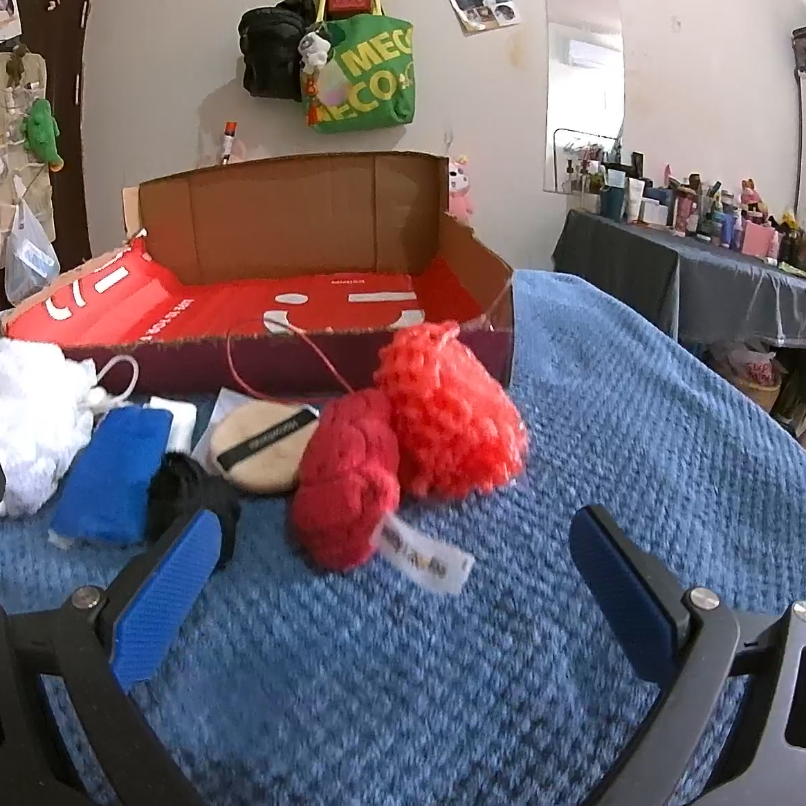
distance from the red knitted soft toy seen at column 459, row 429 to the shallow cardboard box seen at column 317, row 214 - 14.2 inches.
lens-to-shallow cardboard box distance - 16.8 inches.
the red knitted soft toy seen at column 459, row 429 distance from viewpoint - 5.7 inches.
